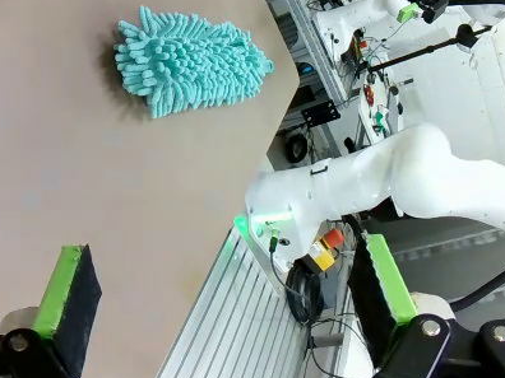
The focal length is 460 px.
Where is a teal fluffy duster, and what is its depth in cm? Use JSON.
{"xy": [180, 61], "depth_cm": 49.7}
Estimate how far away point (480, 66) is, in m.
2.676
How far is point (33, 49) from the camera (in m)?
0.370
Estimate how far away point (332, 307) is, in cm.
108.0
